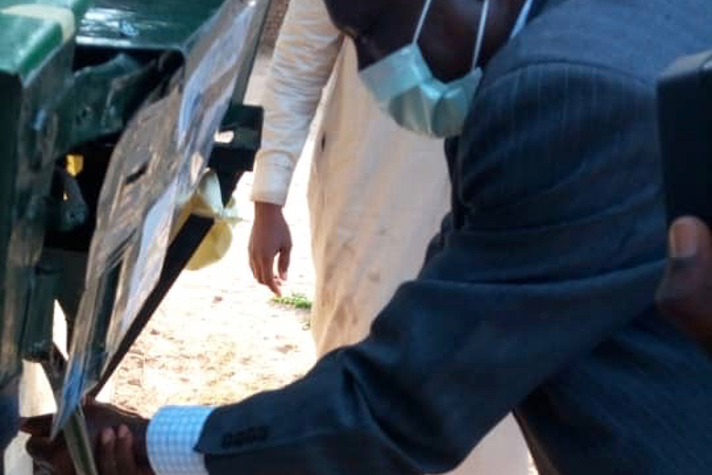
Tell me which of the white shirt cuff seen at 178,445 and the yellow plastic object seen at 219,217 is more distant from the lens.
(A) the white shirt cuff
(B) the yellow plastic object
B
